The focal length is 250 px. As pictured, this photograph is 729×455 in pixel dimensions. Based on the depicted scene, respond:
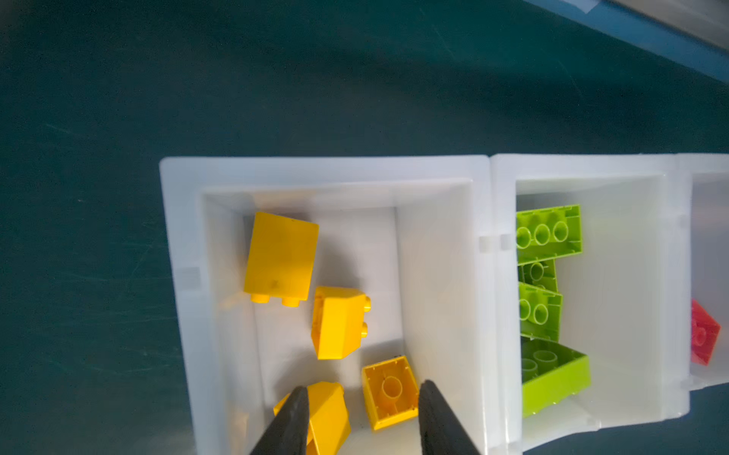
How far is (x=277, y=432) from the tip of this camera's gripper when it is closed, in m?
0.034

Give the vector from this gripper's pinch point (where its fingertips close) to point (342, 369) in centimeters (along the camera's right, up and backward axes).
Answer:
(-1.2, -3.2, -7.4)

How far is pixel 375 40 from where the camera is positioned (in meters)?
0.169

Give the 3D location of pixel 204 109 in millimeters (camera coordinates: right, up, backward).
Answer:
(-90, 68, -145)

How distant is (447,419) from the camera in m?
0.073

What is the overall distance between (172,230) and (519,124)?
0.774 ft

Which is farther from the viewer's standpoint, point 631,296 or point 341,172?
point 631,296

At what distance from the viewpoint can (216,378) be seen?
0.087 meters

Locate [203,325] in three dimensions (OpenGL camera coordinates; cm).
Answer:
(-5.2, -2.8, -8.4)

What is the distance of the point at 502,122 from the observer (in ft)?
0.648

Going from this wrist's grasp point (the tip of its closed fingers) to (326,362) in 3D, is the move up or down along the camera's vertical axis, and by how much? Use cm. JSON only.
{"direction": "down", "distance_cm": 2.6}

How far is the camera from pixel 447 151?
18.6 centimetres

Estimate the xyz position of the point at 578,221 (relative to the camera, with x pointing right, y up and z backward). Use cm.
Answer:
(14.1, 1.0, -16.6)

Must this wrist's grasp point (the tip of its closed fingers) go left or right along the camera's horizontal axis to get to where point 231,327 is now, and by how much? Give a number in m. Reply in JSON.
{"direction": "left", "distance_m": 0.053}

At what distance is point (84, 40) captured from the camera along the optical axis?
130 millimetres

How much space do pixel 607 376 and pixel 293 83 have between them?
0.257m

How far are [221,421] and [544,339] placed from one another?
0.617ft

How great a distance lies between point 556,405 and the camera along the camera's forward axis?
0.613 feet

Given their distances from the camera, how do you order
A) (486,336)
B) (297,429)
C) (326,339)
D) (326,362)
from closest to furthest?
(297,429) → (486,336) → (326,339) → (326,362)

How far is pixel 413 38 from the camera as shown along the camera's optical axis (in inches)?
6.92

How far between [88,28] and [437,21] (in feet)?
0.669

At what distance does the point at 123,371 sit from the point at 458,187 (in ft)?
0.648

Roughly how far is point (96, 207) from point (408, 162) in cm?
16.3

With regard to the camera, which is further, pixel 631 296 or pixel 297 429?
pixel 631 296

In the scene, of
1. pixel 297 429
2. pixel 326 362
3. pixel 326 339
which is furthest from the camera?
pixel 326 362

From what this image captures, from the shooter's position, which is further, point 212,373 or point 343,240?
point 343,240

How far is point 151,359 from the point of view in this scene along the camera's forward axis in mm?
143
